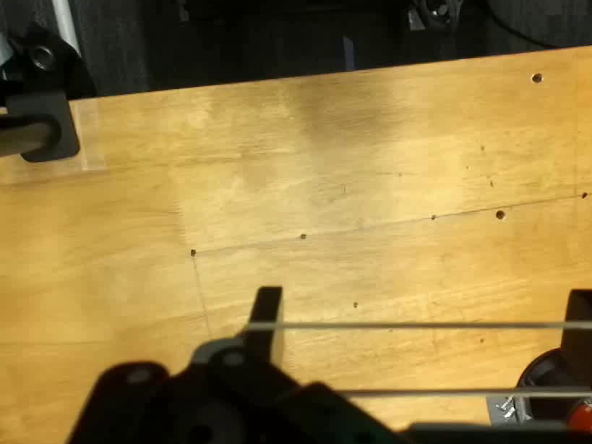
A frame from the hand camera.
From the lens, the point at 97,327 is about 499 millimeters away.
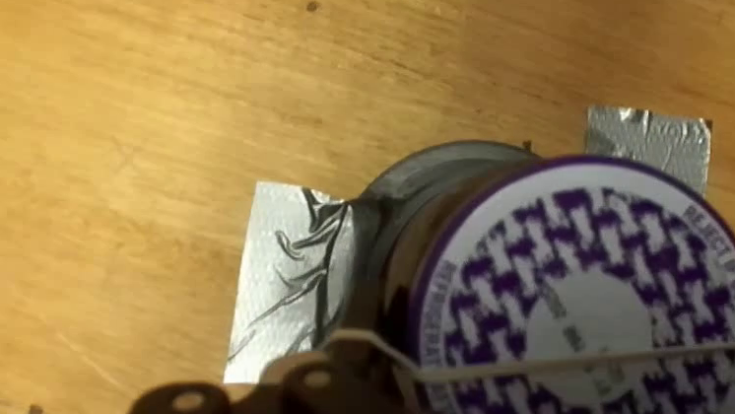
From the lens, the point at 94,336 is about 258 millimeters away.
